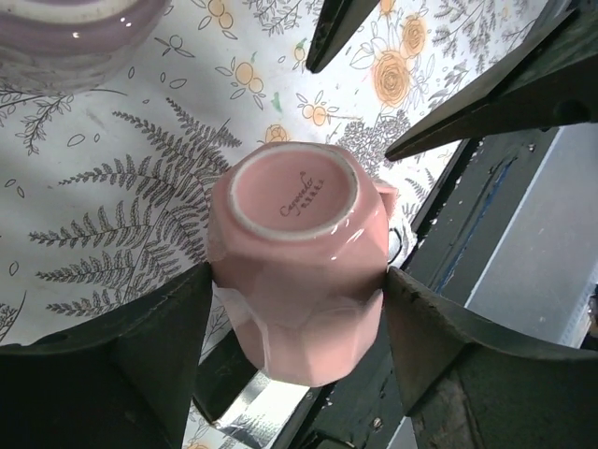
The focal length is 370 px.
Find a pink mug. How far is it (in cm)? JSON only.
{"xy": [297, 228], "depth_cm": 12.2}
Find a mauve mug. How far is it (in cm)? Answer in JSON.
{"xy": [63, 47], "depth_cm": 10.2}
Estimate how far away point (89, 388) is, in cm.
6.5
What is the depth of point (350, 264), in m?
0.124
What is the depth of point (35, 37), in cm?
9.7
